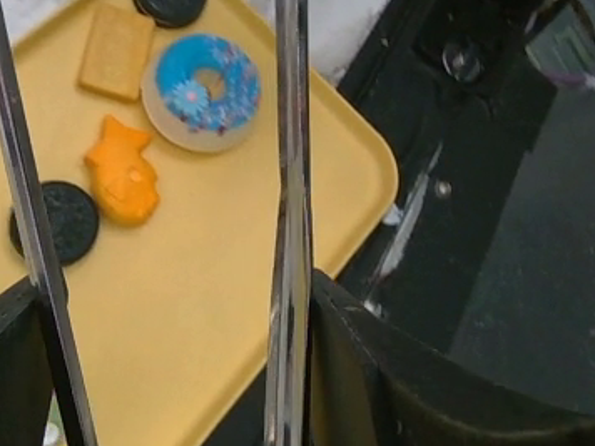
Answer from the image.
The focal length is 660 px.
<question>Which way must the blue doughnut move to be centred horizontally in the photo, right or left?</question>
<answer>right</answer>
<question>For avoiding the orange biscuit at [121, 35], which lateral direction is correct for the gripper?</question>
<answer>right</answer>
<question>Does a 0.14 metres forward stroke of the gripper leave the fingertips short of the orange biscuit?</question>
<answer>yes</answer>
